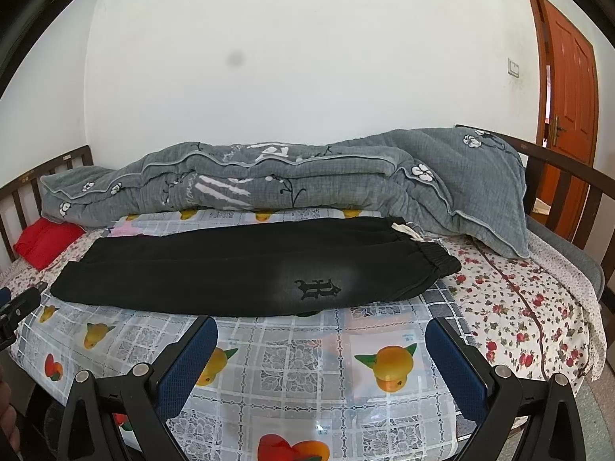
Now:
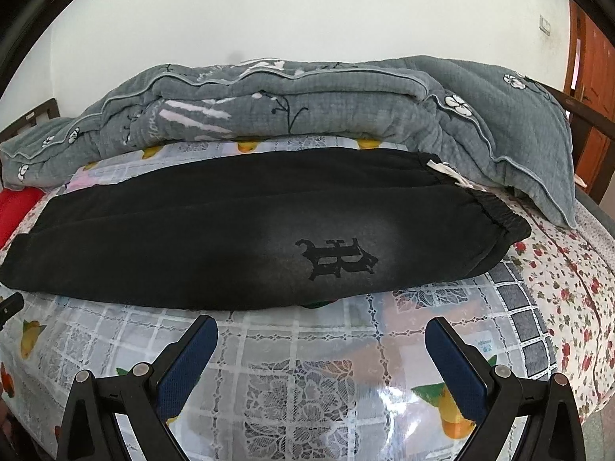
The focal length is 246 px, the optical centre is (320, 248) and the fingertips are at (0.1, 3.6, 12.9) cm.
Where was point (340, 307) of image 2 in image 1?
[319, 316]
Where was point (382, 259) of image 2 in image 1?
[343, 289]
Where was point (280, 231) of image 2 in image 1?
[285, 274]
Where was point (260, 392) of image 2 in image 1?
[271, 355]
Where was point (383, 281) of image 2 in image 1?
[342, 300]
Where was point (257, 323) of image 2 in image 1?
[271, 323]
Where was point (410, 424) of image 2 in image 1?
[355, 377]
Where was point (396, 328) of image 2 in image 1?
[350, 326]
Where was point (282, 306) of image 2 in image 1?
[285, 315]
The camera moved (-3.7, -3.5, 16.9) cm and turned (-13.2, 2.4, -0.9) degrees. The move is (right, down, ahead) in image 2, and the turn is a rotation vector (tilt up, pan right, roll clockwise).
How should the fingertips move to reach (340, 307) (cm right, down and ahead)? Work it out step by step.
Same point in image 1: (319, 316)
Lens distortion: small
With the camera's turn undone = (319, 316) rotated by (13.2, -2.4, 0.9) degrees = (308, 258)
Shift in y = 258 - 307 = -49 px
Pixels from centre = 258 - 248 = 10 px
Depth = (focal length * move down - pixels from centre * move ahead) / shift = (246 * (-3.5) - 10 * 16.9) / (-49) = (-861 - 169) / (-49) = -1030 / (-49) = 21.0 cm
Right of the camera ~ 1.7 cm
Down from the camera ~ 5.2 cm
From the fingertips = (right, down, depth) - fingertips = (1.7, 5.2, 21.0) - (0.1, 3.6, 12.9) = (1.6, 1.6, 8.1) cm
Between the fingers? no
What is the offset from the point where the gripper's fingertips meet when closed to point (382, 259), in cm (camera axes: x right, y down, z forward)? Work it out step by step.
Same point in image 1: (343, 289)
Lens distortion: small
With the camera's turn undone = (343, 289) rotated by (13.2, -2.4, 0.9) degrees = (332, 232)
Shift in x = 332 - 382 = -50 px
Pixels from centre = 332 - 320 = 12 px
Depth = (focal length * move right - pixels from centre * move ahead) / shift = (246 * (-3.7) - 12 * 16.9) / (-50) = (-910.2 - 202.8) / (-50) = -1113 / (-50) = 22.3 cm
Right of the camera = (x - centre x) * depth / focal length = (382 - 320) * 22.3 / 246 = 5.6 cm
Down from the camera = (y - centre y) * depth / focal length = (259 - 248) * 22.3 / 246 = 1.0 cm
From the fingertips = (right, down, depth) - fingertips = (5.6, 1.0, 22.3) - (0.1, 3.6, 12.9) = (5.5, -2.6, 9.4) cm
Between the fingers? no
